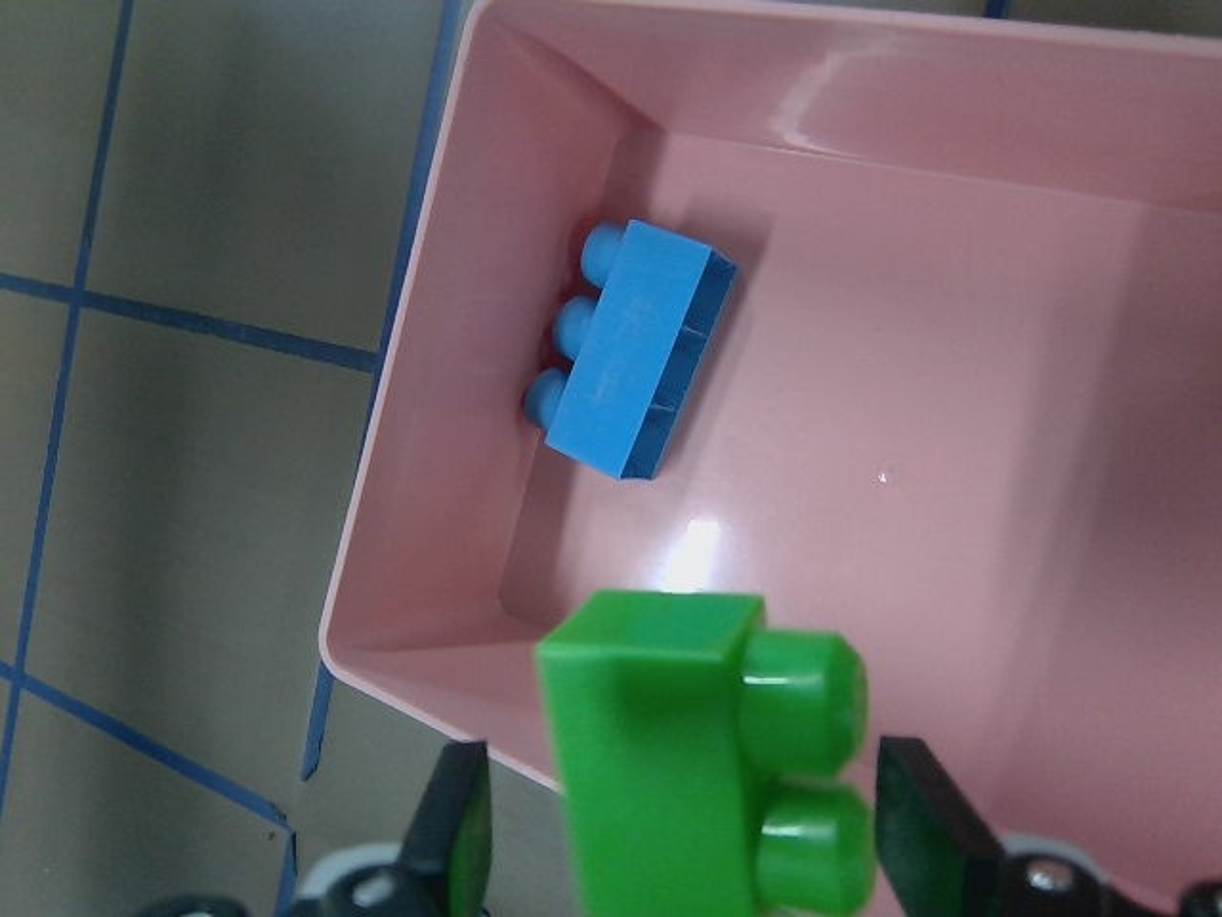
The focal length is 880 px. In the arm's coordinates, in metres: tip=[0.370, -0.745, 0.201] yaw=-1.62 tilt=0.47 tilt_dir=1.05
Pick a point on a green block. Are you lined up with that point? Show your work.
Green block: at (707, 725)
Where the gripper would land: (682, 784)
Gap right in the image: about 0.007 m
Gap up in the image: about 0.012 m
Image right, in the arm's axes = (cos(yaw), sin(yaw)) = (cos(-1.62), sin(-1.62)) = (-0.049, -0.999)
Image up, in the arm's axes = (-sin(yaw), cos(yaw)) = (0.999, -0.049)
Move = gap right * image right + gap up * image up = 0.007 * (-0.049, -0.999) + 0.012 * (0.999, -0.049) = (0.012, -0.008) m
Goal = tip + move = (0.370, -0.745) + (0.012, -0.008) = (0.382, -0.753) m
Distance to move = sqrt(0.012^2 + (-0.008)^2) = 0.014 m
Lined up (within 0.02 m)? 0.014 < 0.02, so yes
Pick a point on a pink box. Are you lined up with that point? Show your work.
Pink box: at (948, 447)
Where the gripper would land: (682, 784)
Gap right in the image: about 0.035 m
Gap up in the image: about 0.079 m
Image right, in the arm's axes = (cos(yaw), sin(yaw)) = (cos(-1.62), sin(-1.62)) = (-0.049, -0.999)
Image up, in the arm's axes = (-sin(yaw), cos(yaw)) = (0.999, -0.049)
Move = gap right * image right + gap up * image up = 0.035 * (-0.049, -0.999) + 0.079 * (0.999, -0.049) = (0.077, -0.039) m
Goal = tip + move = (0.370, -0.745) + (0.077, -0.039) = (0.447, -0.784) m
Distance to move = sqrt(0.077^2 + (-0.039)^2) = 0.086 m
Lined up (within 0.02 m)? 0.086 >= 0.02, so no
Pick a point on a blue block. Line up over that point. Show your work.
Blue block: at (634, 344)
Where the gripper would land: (682, 784)
Gap right in the image: about -0.073 m
Gap up in the image: about 0.123 m
Image right, in the arm's axes = (cos(yaw), sin(yaw)) = (cos(-1.62), sin(-1.62)) = (-0.049, -0.999)
Image up, in the arm's axes = (-sin(yaw), cos(yaw)) = (0.999, -0.049)
Move = gap right * image right + gap up * image up = -0.073 * (-0.049, -0.999) + 0.123 * (0.999, -0.049) = (0.126, 0.067) m
Goal = tip + move = (0.370, -0.745) + (0.126, 0.067) = (0.496, -0.678) m
Distance to move = sqrt(0.126^2 + 0.067^2) = 0.143 m
Lined up before the move (within 0.02 m)? 0.143 >= 0.02, so no
